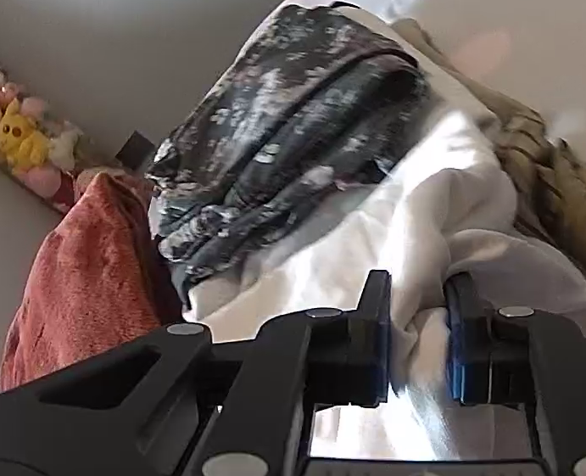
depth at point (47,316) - 52.9 centimeters
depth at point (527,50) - 46.3 centimeters
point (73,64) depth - 198.1 centimeters
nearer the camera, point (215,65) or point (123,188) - point (123,188)
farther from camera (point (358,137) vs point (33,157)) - point (33,157)
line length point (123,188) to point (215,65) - 152.0 centimeters
